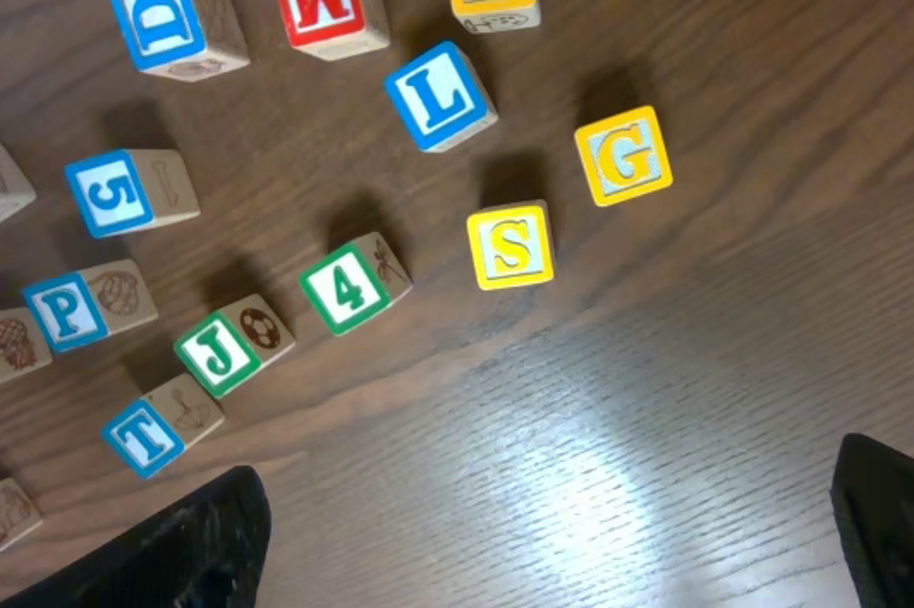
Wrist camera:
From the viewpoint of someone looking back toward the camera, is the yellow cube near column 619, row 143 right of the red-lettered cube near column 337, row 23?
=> No.
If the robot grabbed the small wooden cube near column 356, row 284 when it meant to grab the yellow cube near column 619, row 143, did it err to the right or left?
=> Left.
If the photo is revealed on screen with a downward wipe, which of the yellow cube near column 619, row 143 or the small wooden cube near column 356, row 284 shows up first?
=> The yellow cube.
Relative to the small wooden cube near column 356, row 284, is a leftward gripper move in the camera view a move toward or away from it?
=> Toward.
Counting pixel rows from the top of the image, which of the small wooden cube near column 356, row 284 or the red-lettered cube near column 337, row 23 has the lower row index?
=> The red-lettered cube.
